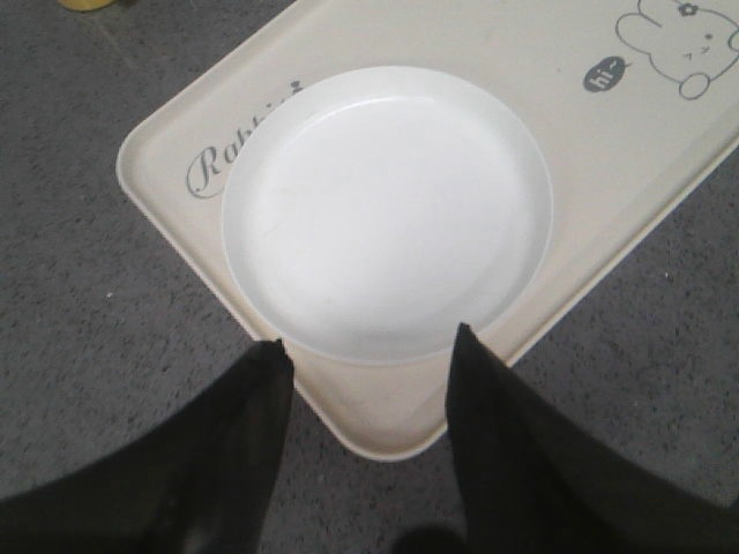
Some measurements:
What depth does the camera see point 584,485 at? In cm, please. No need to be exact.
Looks like 7 centimetres.

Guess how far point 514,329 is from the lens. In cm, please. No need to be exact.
That's 29 centimetres.

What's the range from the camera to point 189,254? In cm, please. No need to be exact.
The camera is 33 centimetres from point 189,254.

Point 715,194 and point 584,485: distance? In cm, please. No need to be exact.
Roughly 30 centimetres in a straight line.

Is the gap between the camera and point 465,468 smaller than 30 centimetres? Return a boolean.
true

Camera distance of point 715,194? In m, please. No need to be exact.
About 0.31 metres.

